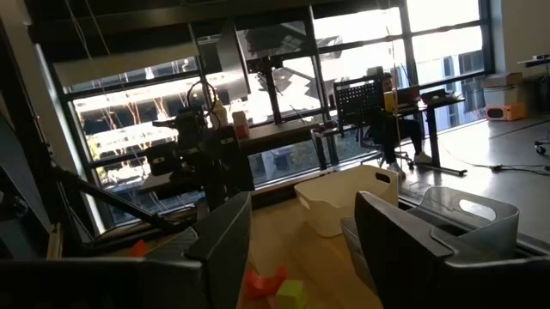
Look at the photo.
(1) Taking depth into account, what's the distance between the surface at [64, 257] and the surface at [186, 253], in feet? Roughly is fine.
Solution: 3 ft
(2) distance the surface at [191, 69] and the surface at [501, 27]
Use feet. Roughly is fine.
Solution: 15 ft
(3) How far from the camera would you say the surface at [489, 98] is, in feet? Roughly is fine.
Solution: 14 ft
